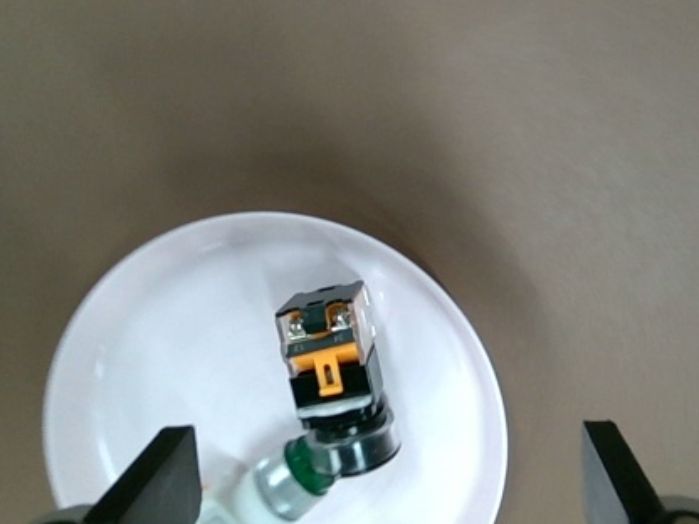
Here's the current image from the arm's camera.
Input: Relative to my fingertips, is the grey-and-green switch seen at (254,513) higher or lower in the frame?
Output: The grey-and-green switch seen at (254,513) is lower in the frame.
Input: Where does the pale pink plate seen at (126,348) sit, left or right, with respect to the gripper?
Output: The pale pink plate seen at (126,348)? left.
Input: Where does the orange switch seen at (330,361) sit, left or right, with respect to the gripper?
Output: The orange switch seen at (330,361)? left.
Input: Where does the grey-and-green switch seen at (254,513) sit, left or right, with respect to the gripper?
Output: The grey-and-green switch seen at (254,513)? left.
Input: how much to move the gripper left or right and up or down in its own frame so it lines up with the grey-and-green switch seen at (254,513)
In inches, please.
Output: Move 2.2 in to the left and 2.8 in down.
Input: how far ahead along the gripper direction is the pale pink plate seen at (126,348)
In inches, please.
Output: 4.0 in ahead.
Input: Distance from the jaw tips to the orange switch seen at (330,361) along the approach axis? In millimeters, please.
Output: Estimated 65 mm.
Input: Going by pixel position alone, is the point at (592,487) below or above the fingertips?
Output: The point at (592,487) appears below the fingertips in the image.
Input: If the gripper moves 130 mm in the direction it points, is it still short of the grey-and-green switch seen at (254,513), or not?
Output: no
